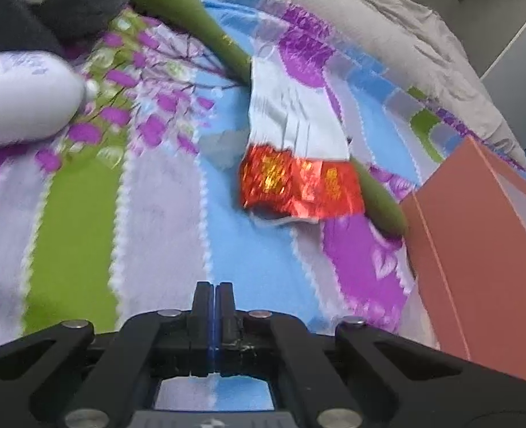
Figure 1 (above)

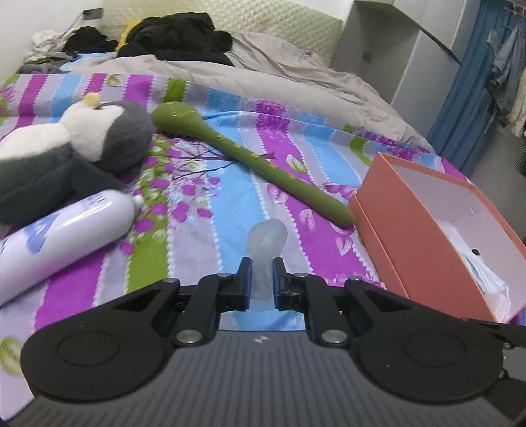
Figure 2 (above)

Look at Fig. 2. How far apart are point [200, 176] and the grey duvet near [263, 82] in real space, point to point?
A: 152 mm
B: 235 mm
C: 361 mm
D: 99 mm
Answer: C: 361 mm
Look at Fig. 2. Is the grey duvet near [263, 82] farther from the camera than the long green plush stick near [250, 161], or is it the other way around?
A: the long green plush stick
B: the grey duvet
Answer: B: the grey duvet
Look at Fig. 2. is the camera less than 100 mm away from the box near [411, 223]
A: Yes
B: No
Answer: B: No
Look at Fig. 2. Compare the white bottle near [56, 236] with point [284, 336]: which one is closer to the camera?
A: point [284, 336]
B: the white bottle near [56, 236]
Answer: A: point [284, 336]
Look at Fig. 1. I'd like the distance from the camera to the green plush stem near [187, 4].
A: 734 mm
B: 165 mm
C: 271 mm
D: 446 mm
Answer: D: 446 mm
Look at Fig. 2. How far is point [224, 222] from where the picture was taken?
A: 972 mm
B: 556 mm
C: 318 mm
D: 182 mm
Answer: C: 318 mm
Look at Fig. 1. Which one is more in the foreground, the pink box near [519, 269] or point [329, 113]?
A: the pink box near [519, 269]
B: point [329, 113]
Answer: A: the pink box near [519, 269]
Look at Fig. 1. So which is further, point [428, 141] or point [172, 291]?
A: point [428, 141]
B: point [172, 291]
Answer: A: point [428, 141]
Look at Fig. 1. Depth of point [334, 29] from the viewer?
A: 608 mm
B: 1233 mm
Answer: A: 608 mm
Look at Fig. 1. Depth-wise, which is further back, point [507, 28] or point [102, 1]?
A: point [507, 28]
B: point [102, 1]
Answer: A: point [507, 28]
